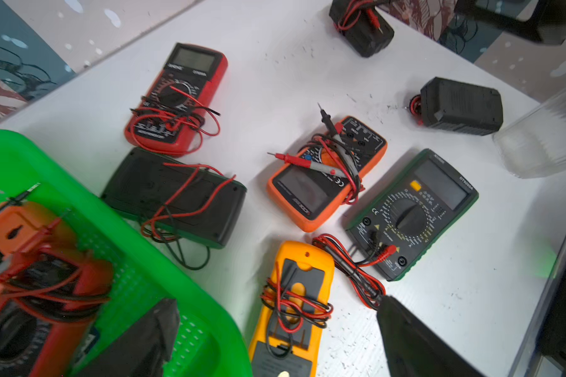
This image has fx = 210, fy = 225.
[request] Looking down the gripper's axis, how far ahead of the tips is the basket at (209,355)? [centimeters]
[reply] 6.5 centimeters
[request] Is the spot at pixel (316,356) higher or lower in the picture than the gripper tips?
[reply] lower
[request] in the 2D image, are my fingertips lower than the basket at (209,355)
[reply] no
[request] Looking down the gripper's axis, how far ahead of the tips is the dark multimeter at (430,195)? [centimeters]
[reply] 17.5 centimeters
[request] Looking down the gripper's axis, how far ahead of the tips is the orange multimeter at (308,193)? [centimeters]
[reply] 16.0 centimeters
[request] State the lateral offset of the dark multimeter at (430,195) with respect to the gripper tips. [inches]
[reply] right 7.7 inches
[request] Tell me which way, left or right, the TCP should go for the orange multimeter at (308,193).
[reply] right
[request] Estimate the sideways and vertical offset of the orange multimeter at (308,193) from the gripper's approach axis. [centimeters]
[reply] right 3.6 centimeters, then down 3.4 centimeters
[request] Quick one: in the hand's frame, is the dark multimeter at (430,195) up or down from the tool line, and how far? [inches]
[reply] down 1.8 inches
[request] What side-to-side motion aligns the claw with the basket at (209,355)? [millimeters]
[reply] left 74 millimeters
